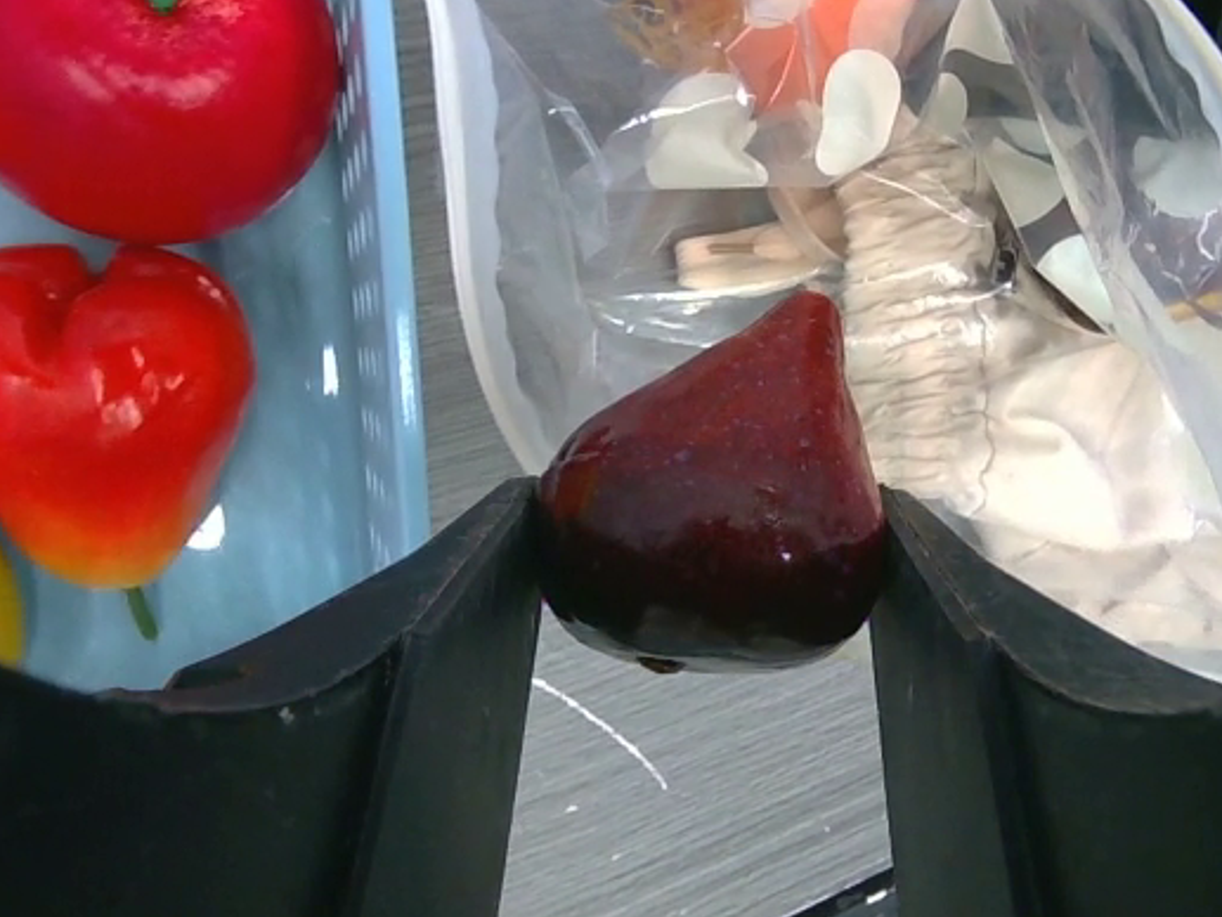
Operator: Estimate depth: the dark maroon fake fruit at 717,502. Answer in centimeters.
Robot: 12.2 cm.
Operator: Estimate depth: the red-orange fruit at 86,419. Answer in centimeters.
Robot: 18.0 cm.
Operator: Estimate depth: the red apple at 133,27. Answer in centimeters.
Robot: 16.7 cm.
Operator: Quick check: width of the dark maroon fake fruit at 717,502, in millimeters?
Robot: 47 mm.
